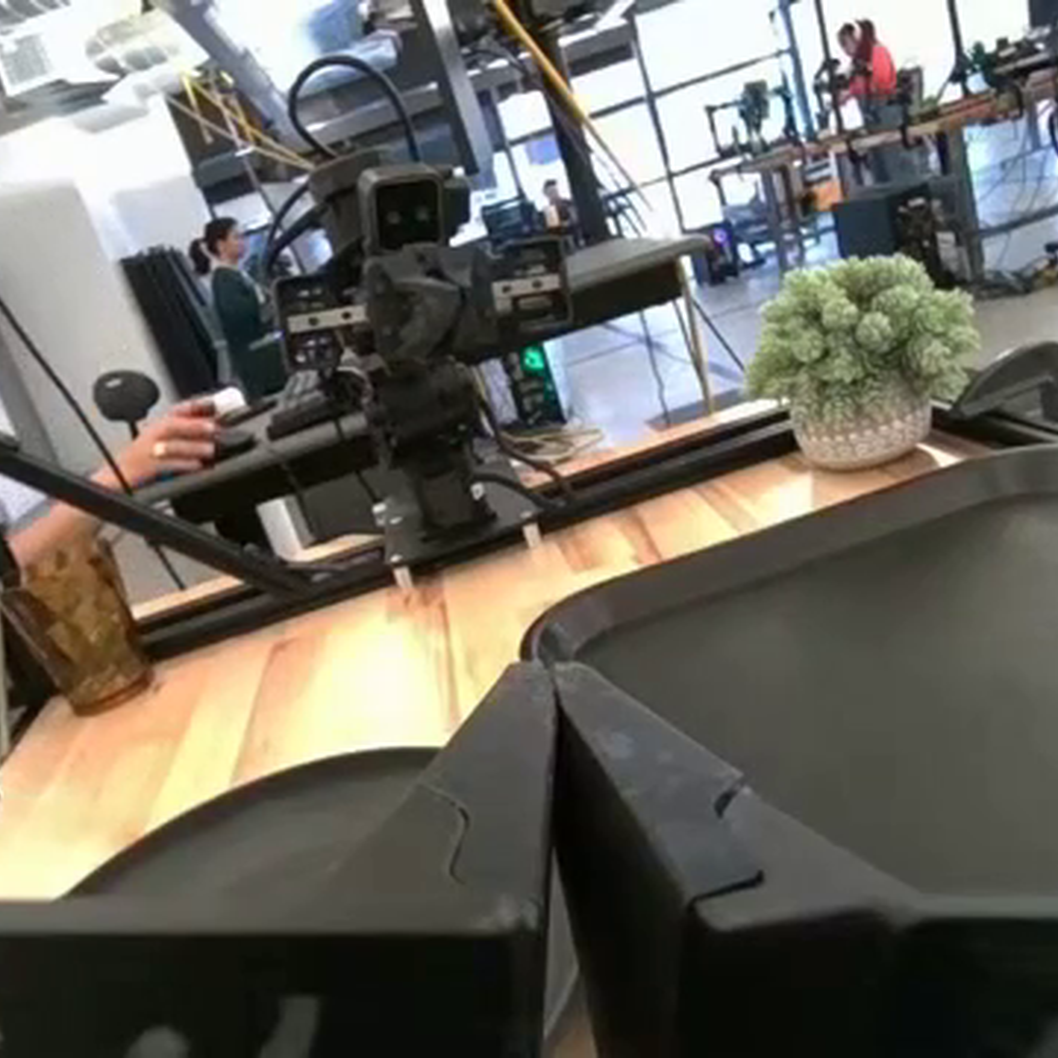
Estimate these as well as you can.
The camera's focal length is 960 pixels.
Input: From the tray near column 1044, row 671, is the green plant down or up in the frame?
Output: Up
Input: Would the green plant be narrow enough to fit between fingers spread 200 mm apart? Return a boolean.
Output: True
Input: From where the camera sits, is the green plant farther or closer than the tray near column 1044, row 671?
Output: Farther
